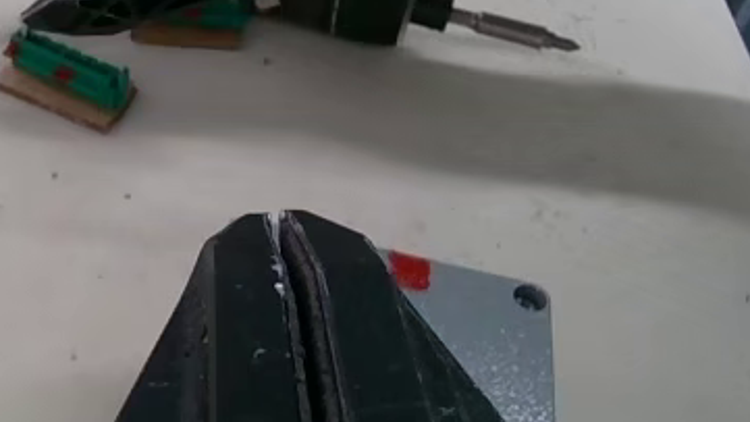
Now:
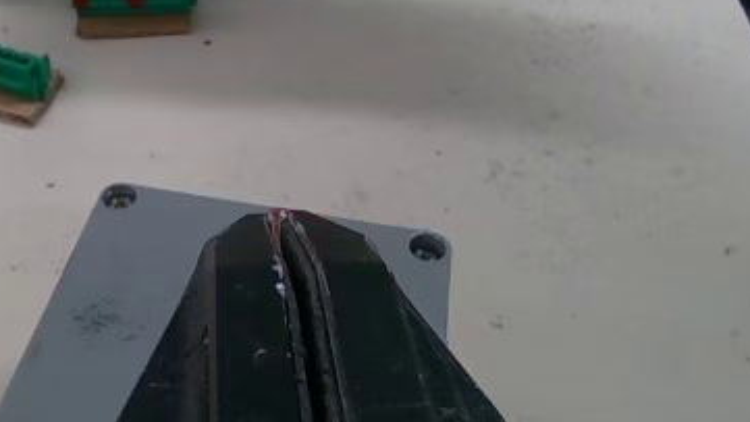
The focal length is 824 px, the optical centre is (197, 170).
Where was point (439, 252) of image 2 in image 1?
[539, 303]
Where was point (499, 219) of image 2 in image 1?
[546, 257]
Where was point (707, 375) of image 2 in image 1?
[734, 415]
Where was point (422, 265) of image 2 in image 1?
[523, 312]
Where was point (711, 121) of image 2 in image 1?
[729, 174]
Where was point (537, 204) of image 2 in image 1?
[579, 245]
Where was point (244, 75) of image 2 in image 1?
[303, 98]
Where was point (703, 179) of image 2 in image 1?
[724, 230]
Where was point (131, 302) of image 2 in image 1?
hidden
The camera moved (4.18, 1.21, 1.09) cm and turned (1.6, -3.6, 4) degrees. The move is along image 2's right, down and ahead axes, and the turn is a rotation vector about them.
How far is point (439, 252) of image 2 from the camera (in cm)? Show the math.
In image 1: (539, 303)
Lens distortion: small
With the camera's turn undone = (539, 303) rotated by (-1.6, 3.6, -4) degrees = (613, 304)
Disparity in x = 613 - 439 = 174 px
Pixels from centre = 613 - 197 = 416 px
Depth = (focal length * move right - pixels from centre * move ahead) / disparity = (824 * 4.18 - 416 * 1.09) / 174 = (3444.32 - 453.44) / 174 = 2990.88 / 174 = 17.2 cm
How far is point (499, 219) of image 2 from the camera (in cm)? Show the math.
In image 1: (546, 257)
Lens distortion: small
With the camera's turn undone = (546, 257) rotated by (-1.6, 3.6, -4) degrees = (616, 256)
Disparity in x = 616 - 499 = 117 px
Pixels from centre = 616 - 197 = 419 px
Depth = (focal length * move right - pixels from centre * move ahead) / disparity = (824 * 4.18 - 419 * 1.09) / 117 = (3444.32 - 456.71) / 117 = 2987.61 / 117 = 25.5 cm
